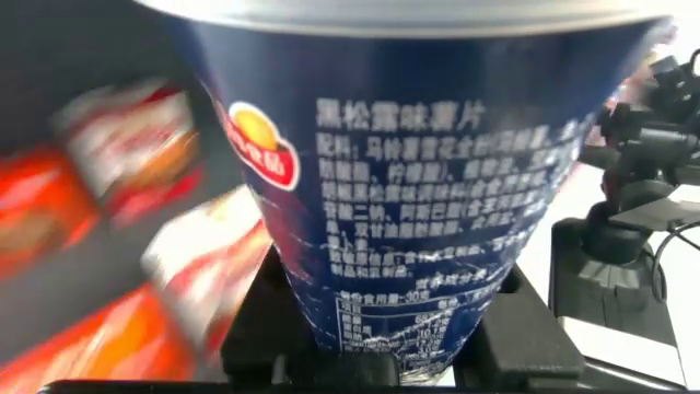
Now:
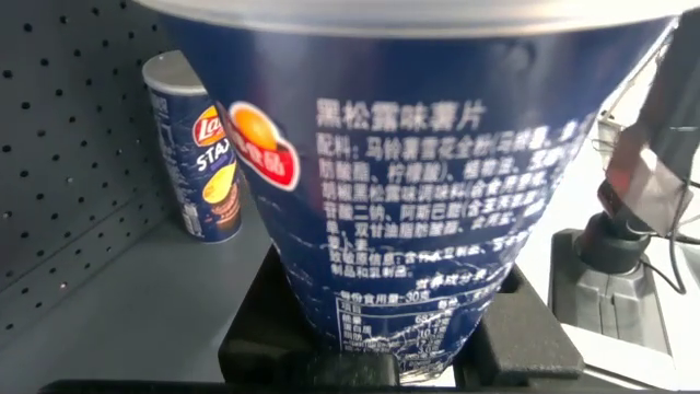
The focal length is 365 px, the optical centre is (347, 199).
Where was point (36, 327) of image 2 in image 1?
[216, 164]
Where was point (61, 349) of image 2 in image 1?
[229, 176]
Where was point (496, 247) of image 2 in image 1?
on the gripper
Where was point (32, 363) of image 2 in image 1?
[214, 178]
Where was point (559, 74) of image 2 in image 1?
on the gripper
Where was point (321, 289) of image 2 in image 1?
on the gripper
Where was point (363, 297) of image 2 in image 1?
on the gripper
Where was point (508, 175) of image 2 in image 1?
on the gripper
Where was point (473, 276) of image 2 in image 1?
on the gripper
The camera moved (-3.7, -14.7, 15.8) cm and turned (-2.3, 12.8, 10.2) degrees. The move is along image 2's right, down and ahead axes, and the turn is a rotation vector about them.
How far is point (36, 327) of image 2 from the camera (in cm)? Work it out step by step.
In image 1: (216, 164)
Lens distortion: small
Corrected for the turn = (216, 164) rotated by (2.3, -12.8, -10.2) degrees = (107, 179)
Shift in y = 179 - 327 = -148 px
Pixels from centre = 179 - 199 = -20 px
Depth = (focal length × move down - pixels from centre × move ahead) / shift = (365 × (-14.7) - (-20) × 15.8) / (-148) = (-5365.5 - (-316)) / (-148) = -5049.5 / (-148) = 34.1 cm
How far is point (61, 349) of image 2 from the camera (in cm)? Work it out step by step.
In image 1: (229, 176)
Lens distortion: small
Corrected for the turn = (229, 176) rotated by (2.3, -12.8, -10.2) degrees = (126, 189)
Shift in y = 189 - 349 = -160 px
Pixels from centre = 189 - 199 = -10 px
Depth = (focal length × move down - pixels from centre × move ahead) / shift = (365 × (-14.7) - (-10) × 15.8) / (-160) = (-5365.5 - (-158)) / (-160) = -5207.5 / (-160) = 32.5 cm
